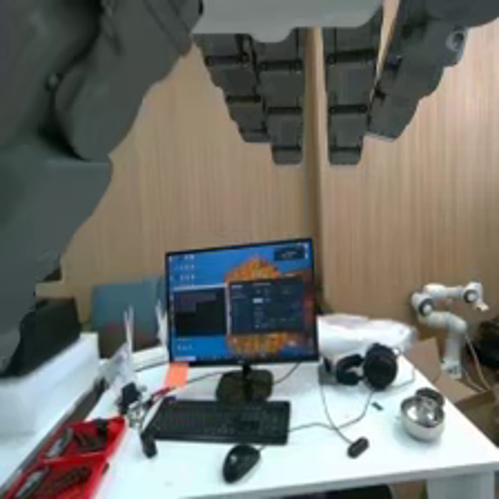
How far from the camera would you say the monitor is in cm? Roughly 110 cm.
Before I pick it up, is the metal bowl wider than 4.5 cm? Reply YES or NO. YES.
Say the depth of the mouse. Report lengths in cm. Roughly 76 cm.
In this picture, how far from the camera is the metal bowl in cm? Roughly 82 cm.
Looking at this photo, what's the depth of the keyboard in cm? Roughly 93 cm.
